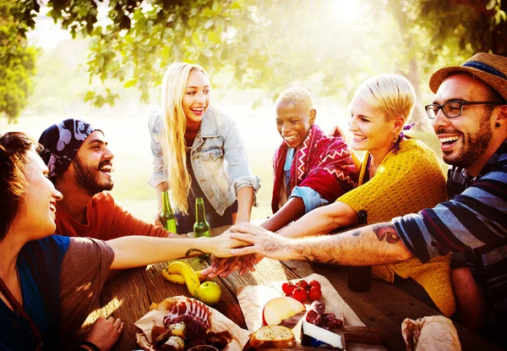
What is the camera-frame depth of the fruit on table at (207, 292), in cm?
209.4
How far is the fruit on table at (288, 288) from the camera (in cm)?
217.8
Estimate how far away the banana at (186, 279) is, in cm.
229.9
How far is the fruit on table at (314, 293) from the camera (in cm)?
209.6
